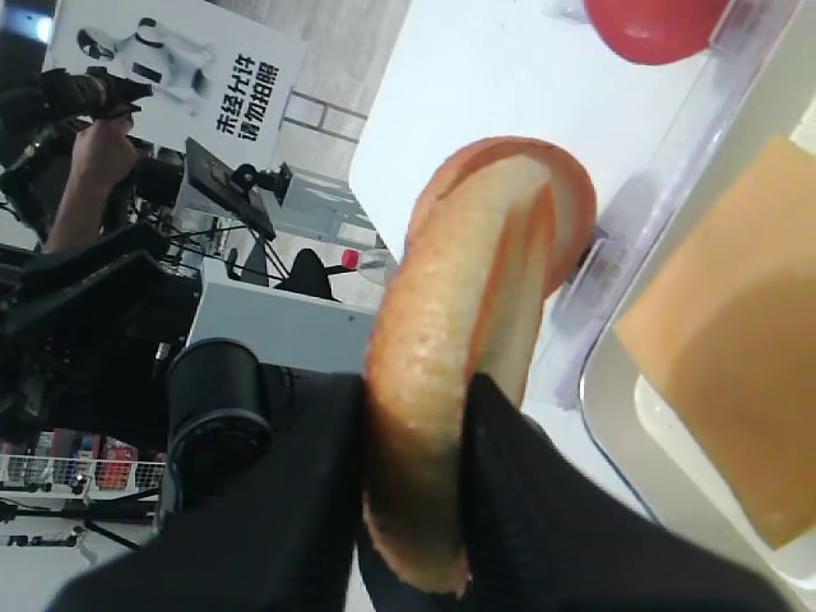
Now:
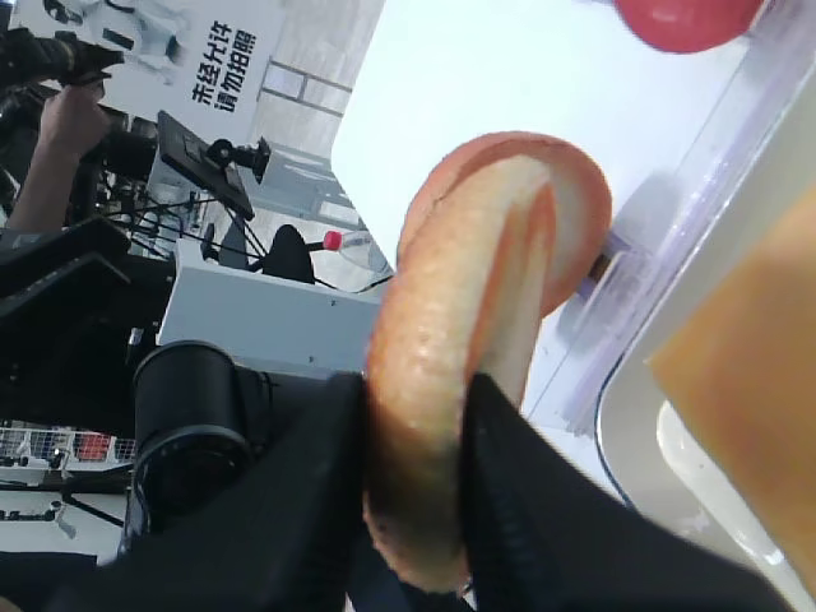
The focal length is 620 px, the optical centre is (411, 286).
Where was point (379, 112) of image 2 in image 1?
[392, 132]
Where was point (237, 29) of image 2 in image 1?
[260, 62]
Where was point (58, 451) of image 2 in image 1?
[80, 477]
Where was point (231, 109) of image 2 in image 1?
[253, 138]
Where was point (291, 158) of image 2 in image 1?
[311, 181]
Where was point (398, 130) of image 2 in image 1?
[409, 147]
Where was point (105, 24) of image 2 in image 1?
[135, 59]
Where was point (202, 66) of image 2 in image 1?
[226, 98]
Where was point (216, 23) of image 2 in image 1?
[240, 56]
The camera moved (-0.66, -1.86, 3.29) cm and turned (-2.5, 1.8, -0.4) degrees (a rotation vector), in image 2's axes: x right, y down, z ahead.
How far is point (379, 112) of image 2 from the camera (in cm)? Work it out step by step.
Same point in image 1: (392, 132)
Lens distortion: small
Corrected for the turn = (392, 132) rotated by (2.5, -1.8, 0.4) degrees = (373, 102)
Parallax in y = 102 − 112 = -10 px
Pixels from centre = 102 − 286 = -184 px
Depth = (focal length × move down − pixels from centre × move ahead) / parallax = (620 × (-1.86) − (-184) × 3.29) / (-10) = (-1153.2 − (-605.36)) / (-10) = -547.84 / (-10) = 54.8 cm
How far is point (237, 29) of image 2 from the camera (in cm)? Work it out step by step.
Same point in image 1: (260, 62)
Lens distortion: small
Corrected for the turn = (260, 62) rotated by (2.5, -1.8, 0.4) degrees = (238, 28)
Parallax in x = 238 − 237 = 1 px, too small to triangulate
Depth by eye ≈ 228.7 cm
